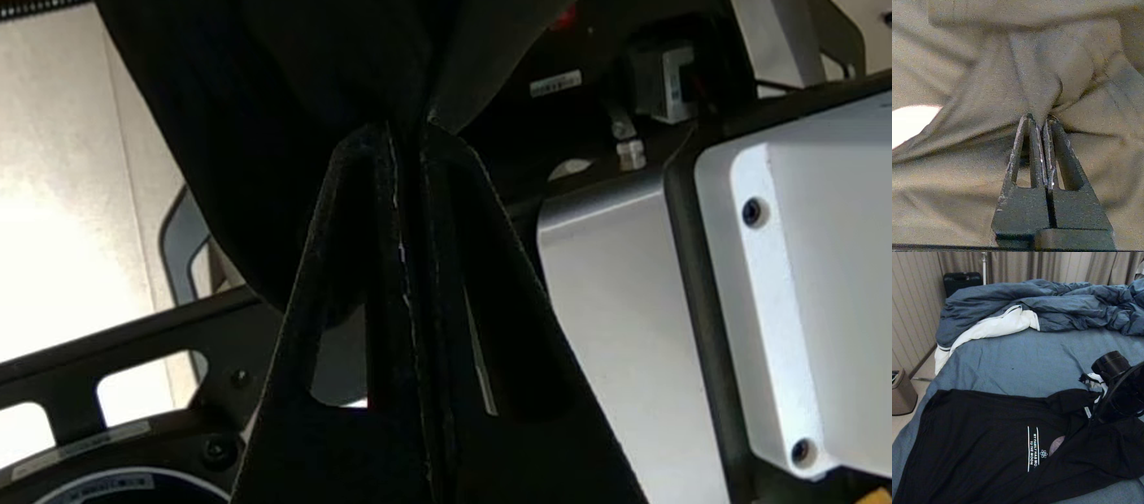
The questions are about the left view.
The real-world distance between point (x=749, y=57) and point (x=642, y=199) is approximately 40.8 cm.
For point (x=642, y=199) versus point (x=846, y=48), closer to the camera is point (x=642, y=199).
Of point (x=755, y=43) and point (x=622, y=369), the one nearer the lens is point (x=622, y=369).
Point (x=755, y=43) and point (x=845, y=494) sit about 41.0 cm from each other.
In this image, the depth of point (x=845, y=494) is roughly 33.7 cm.
